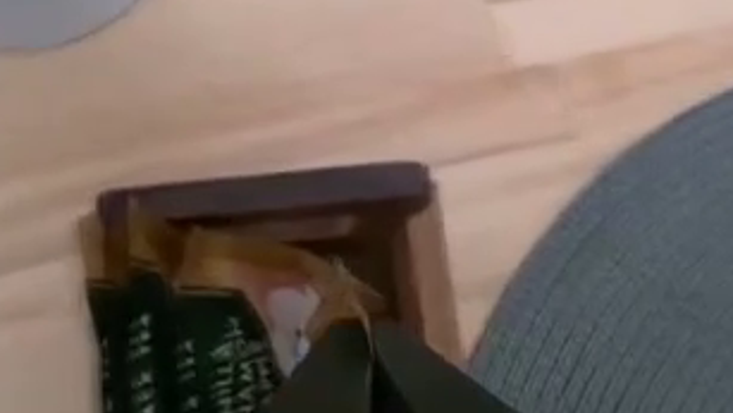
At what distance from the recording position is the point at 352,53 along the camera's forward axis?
24.0cm

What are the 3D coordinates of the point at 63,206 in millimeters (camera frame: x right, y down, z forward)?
(-86, 0, 212)

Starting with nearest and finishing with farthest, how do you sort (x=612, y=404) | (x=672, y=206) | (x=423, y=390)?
(x=423, y=390)
(x=612, y=404)
(x=672, y=206)

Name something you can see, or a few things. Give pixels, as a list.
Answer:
- tan tea sachet (259, 278)
- dark sachet (161, 385)

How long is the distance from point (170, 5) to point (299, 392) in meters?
0.181

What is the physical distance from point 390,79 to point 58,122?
0.100 meters

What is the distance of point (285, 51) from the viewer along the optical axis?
237 millimetres

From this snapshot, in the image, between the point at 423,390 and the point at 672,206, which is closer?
the point at 423,390

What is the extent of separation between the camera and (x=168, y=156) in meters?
0.221

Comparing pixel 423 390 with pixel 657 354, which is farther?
pixel 657 354

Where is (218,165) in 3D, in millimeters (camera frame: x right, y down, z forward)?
(-44, -12, 223)

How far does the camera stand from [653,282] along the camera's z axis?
23.5cm

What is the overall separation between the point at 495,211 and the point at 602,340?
0.048 meters

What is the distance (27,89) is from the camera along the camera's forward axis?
0.219 metres

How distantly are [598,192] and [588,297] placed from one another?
0.033 m

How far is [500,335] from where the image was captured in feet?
0.730

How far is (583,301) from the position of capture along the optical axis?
0.230 meters

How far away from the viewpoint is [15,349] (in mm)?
199
